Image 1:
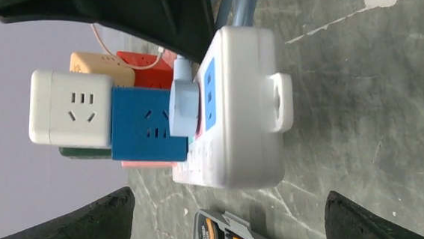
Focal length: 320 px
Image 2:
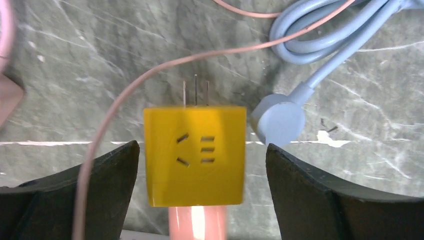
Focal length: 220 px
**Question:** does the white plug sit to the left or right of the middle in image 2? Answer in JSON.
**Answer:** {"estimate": "right"}

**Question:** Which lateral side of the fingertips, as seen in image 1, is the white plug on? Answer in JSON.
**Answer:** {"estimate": "left"}

